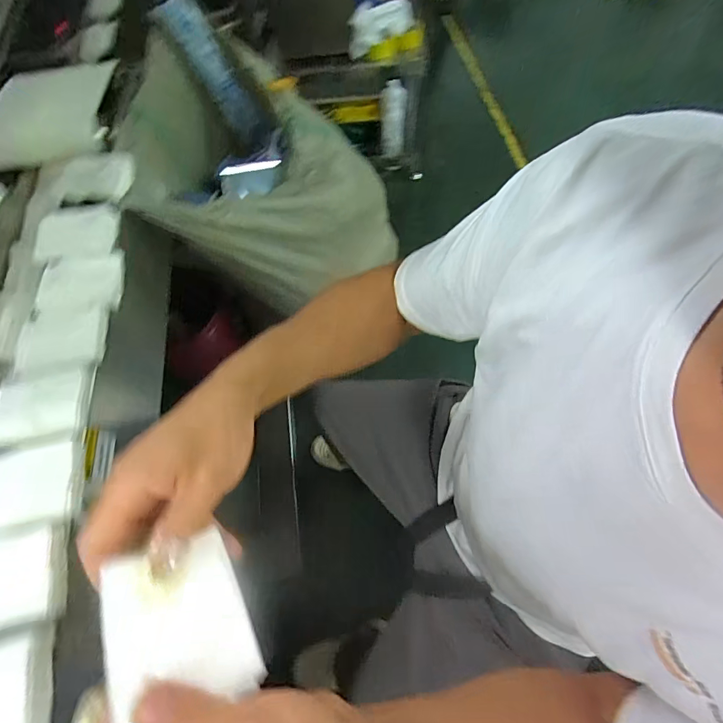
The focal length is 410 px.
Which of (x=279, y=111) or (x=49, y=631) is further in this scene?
(x=279, y=111)

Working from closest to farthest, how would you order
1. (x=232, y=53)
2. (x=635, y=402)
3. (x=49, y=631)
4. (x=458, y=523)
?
(x=635, y=402) → (x=49, y=631) → (x=458, y=523) → (x=232, y=53)

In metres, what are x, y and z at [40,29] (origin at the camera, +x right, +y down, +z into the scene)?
(-0.572, -0.592, 0.732)

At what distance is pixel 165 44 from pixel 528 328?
1004 millimetres

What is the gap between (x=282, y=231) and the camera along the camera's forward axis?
0.835m

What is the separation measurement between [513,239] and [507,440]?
0.525 ft

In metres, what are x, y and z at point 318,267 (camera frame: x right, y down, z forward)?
(-0.101, -0.219, 0.961)

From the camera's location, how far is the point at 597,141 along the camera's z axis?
0.246 m

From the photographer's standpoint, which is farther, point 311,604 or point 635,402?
point 311,604

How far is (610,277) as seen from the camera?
0.240 m

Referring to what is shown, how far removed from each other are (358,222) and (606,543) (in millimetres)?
893

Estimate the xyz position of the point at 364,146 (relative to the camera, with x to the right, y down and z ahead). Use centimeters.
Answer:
(1.2, -91.8, 175.7)

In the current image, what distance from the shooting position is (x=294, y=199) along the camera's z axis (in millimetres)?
833

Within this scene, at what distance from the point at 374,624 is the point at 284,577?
0.285 metres

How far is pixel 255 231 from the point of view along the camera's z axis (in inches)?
31.10

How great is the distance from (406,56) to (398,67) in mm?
53

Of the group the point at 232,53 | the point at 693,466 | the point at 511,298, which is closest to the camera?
the point at 693,466

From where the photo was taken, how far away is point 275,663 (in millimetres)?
1043

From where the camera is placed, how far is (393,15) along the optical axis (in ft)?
4.438

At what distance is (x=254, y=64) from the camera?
1015mm

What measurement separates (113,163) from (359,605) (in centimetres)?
119.2

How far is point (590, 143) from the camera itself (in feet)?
0.819

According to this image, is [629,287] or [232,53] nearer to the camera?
[629,287]
